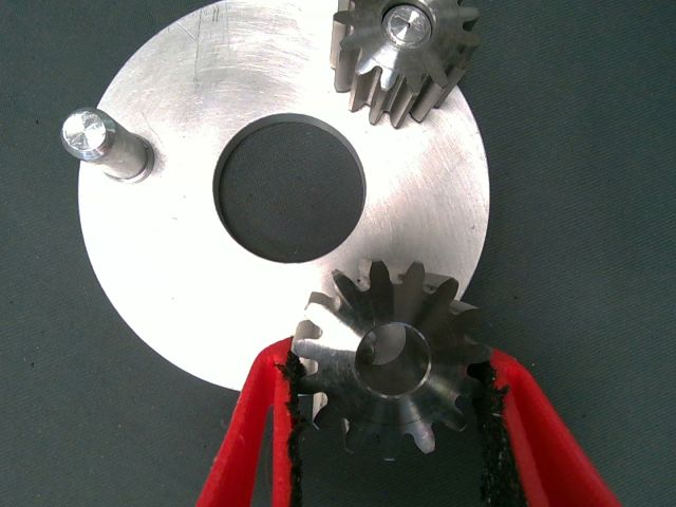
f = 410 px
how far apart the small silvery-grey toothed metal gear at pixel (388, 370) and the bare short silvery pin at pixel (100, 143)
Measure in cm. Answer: 9.3 centimetres
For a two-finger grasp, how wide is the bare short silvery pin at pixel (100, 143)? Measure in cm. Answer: 1.3 centimetres
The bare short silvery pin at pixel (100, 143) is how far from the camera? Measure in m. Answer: 0.107 metres
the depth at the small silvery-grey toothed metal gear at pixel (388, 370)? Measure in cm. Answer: 8.3 centimetres
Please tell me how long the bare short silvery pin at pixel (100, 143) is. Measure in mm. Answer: 26 millimetres
